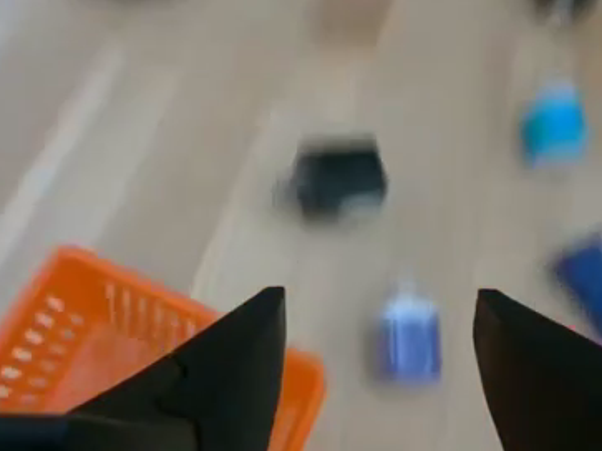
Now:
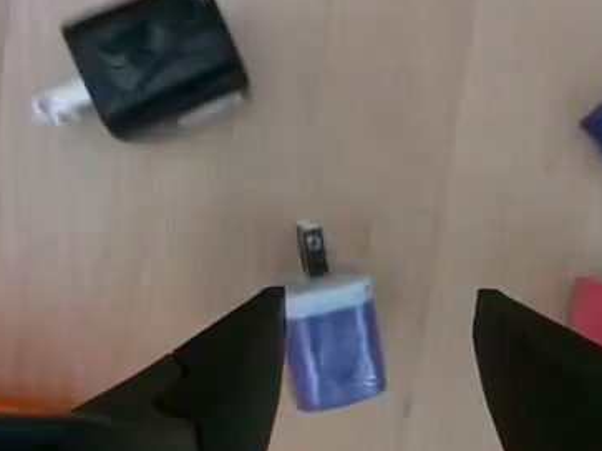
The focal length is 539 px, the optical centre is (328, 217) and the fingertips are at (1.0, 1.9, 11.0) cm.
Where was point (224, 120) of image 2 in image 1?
[364, 221]
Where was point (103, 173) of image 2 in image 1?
[288, 240]
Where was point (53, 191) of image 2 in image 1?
[257, 243]
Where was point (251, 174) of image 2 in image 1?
[373, 252]
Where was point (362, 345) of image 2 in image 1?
[428, 345]
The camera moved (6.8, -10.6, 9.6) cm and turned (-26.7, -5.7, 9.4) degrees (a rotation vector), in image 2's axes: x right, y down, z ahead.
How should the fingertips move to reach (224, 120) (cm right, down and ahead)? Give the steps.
Same point in image 1: (364, 221)
Lens distortion: small
Without the rotation = (364, 221) rotated by (26.7, 5.7, -9.4) degrees = (404, -62)
Shift in y = -62 - 120 = -182 px
Pixels from centre = -62 - 217 = -279 px
Depth = (focal length * move down - pixels from centre * move ahead) / shift = (539 * (-10.6) - (-279) * 9.6) / (-182) = (-5713.4 - (-2678.4)) / (-182) = -3035 / (-182) = 16.7 cm
Right of the camera = (x - centre x) * depth / focal length = (224 - 328) * 16.7 / 539 = -3.2 cm
Down from the camera = (y - centre y) * depth / focal length = (120 - 217) * 16.7 / 539 = -3.0 cm
From the fingertips = (right, down, depth) - fingertips = (-3.2, -3.0, 16.7) - (1.0, 1.9, 11.0) = (-4.2, -4.9, 5.7) cm
Between the fingers? no
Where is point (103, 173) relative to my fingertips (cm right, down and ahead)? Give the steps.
Same point in image 1: (288, 240)
Lens distortion: small
Without the rotation = (288, 240) rotated by (26.7, 5.7, -9.4) degrees = (324, -22)
Shift in x = 324 - 103 = 221 px
Pixels from centre = 324 - 328 = -4 px
Depth = (focal length * move right - pixels from centre * move ahead) / shift = (539 * 6.8 - (-4) * 9.6) / 221 = (3665.2 - (-38.4)) / 221 = 3703.6 / 221 = 16.8 cm
Right of the camera = (x - centre x) * depth / focal length = (103 - 328) * 16.8 / 539 = -7.0 cm
Down from the camera = (y - centre y) * depth / focal length = (173 - 217) * 16.8 / 539 = -1.4 cm
From the fingertips = (right, down, depth) - fingertips = (-7.0, -1.4, 16.8) - (1.0, 1.9, 11.0) = (-8.0, -3.3, 5.8) cm
Between the fingers? no
